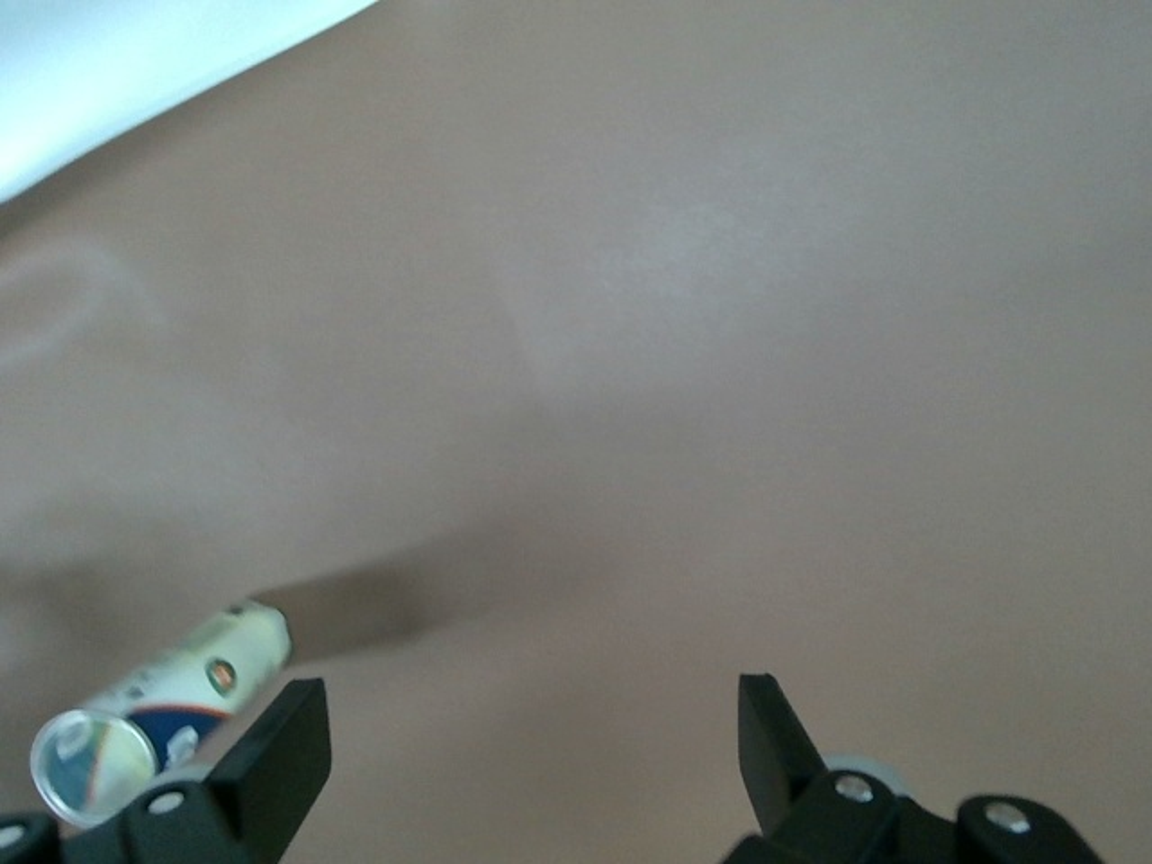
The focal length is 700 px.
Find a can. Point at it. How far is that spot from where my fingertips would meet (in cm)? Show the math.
Where the fingertips would meet: at (534, 688), depth ≈ 16.4 cm
Can: at (171, 693), depth ≈ 46.2 cm
Ahead = object depth − fingertip depth = 46.2 − 16.4 = 29.8 cm
Right of the fingertips ≈ -26.3 cm
Down from the fingertips ≈ 11.4 cm
Straight-line distance = √(ahead² + right² + down²) = √(29.8² + (-26.3)² + 11.4²) = 41.3 cm
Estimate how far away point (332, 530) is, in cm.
62.1
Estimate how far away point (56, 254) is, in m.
0.59
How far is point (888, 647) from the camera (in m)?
0.62
